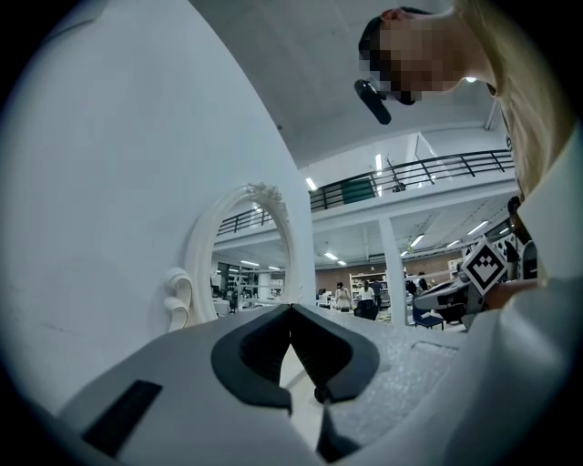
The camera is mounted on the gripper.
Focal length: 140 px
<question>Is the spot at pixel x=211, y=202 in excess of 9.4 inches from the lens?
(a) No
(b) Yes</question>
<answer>b</answer>
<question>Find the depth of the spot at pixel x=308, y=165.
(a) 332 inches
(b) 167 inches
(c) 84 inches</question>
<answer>b</answer>
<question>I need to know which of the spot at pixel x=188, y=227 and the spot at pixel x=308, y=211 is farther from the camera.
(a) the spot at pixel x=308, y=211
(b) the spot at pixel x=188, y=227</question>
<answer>a</answer>
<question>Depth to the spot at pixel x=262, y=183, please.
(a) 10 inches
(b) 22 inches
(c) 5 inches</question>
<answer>b</answer>
